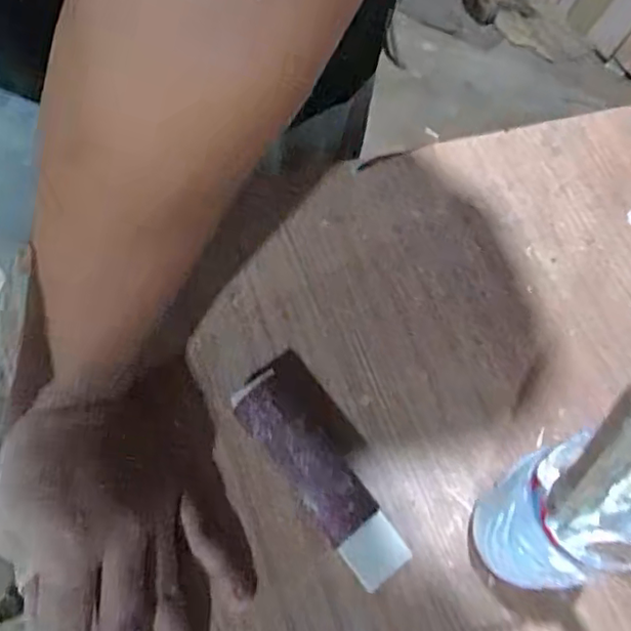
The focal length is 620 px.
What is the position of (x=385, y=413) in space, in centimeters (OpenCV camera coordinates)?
(4.4, 6.1, 38.5)

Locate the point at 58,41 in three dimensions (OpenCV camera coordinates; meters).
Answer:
(-0.088, -0.094, 0.216)

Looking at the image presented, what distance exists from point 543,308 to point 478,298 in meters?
0.046

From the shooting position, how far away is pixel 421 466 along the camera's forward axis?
0.375m

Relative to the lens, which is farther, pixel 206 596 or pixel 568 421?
pixel 568 421

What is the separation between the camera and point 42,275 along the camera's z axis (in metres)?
0.262

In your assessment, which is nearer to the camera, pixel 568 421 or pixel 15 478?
pixel 15 478

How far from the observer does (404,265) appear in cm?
43.5

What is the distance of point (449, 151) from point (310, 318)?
7.50 inches

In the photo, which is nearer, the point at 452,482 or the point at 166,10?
the point at 166,10

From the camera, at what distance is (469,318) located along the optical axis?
0.425m

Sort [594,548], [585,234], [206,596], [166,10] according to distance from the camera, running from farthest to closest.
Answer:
[585,234], [206,596], [594,548], [166,10]

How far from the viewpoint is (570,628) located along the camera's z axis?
343 millimetres

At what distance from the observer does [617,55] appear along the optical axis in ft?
5.101

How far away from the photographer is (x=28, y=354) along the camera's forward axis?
30.9 centimetres

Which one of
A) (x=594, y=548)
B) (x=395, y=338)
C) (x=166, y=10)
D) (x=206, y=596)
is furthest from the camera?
(x=395, y=338)

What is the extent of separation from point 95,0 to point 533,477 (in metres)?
0.259

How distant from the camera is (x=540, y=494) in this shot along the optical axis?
27.7 cm

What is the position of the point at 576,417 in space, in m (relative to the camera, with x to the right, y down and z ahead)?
(0.168, 0.065, 0.393)

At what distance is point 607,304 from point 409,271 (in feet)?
0.478

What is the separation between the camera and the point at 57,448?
295 mm

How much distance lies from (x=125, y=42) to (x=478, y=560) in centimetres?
31.2

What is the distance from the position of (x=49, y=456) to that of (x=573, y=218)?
390mm
